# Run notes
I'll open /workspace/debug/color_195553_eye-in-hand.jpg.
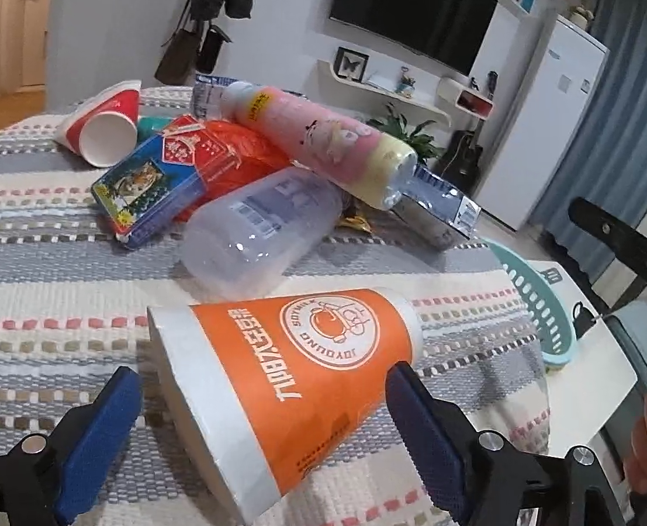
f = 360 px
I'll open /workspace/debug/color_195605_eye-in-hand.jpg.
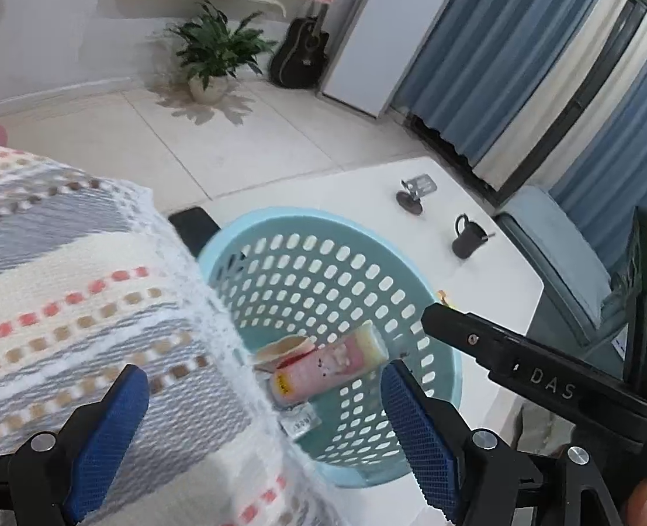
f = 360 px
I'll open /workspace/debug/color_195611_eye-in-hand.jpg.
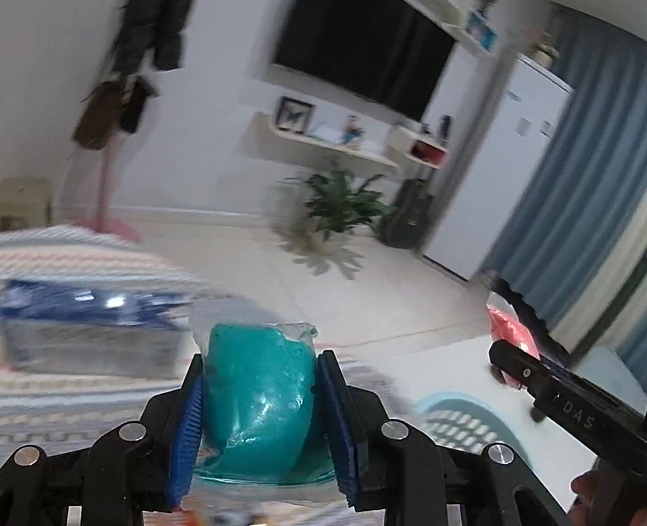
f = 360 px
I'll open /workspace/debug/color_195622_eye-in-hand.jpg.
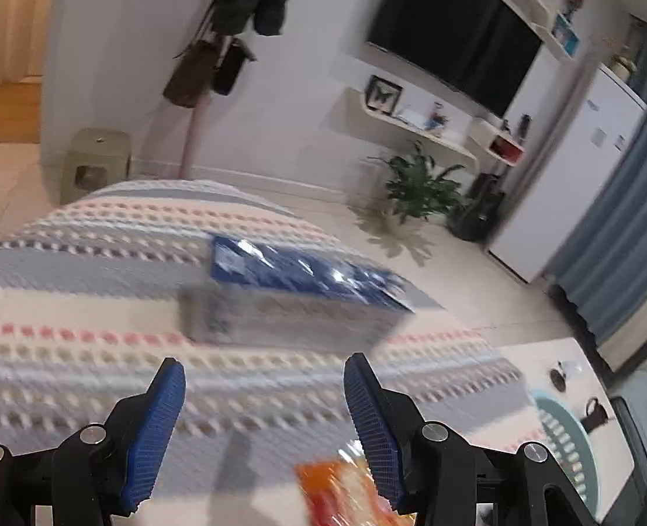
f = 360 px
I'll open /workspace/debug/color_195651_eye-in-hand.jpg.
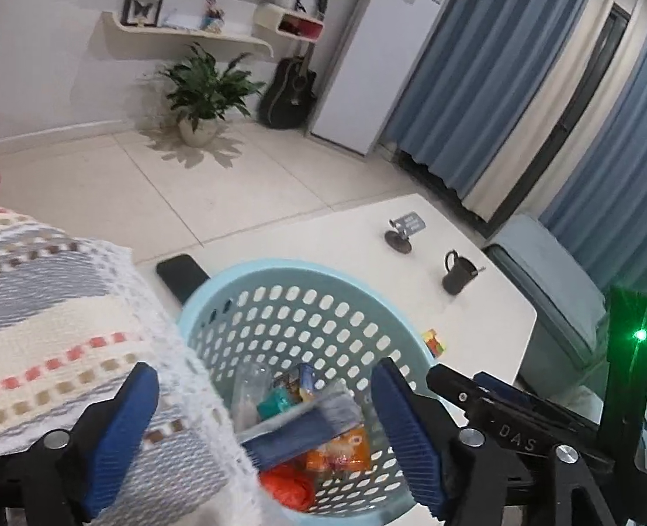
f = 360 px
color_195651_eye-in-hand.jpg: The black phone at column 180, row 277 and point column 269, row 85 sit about 1962 mm from each other.
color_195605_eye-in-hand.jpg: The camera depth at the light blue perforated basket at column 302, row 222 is 375 mm.
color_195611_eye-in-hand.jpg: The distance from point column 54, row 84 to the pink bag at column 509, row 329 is 1665 mm.
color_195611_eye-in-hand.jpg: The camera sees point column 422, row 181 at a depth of 2509 mm.
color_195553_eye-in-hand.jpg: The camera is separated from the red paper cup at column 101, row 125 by 227 mm.
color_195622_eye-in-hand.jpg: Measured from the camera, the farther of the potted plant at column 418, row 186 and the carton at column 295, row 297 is the potted plant.
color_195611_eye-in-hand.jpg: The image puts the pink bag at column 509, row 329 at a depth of 227 mm.
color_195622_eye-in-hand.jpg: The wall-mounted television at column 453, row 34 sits 1484 mm from the camera.
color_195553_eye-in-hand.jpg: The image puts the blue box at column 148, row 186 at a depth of 203 mm.
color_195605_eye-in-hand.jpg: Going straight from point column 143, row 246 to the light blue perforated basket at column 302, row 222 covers 213 mm.
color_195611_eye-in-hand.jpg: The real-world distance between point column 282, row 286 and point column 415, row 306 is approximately 830 mm.
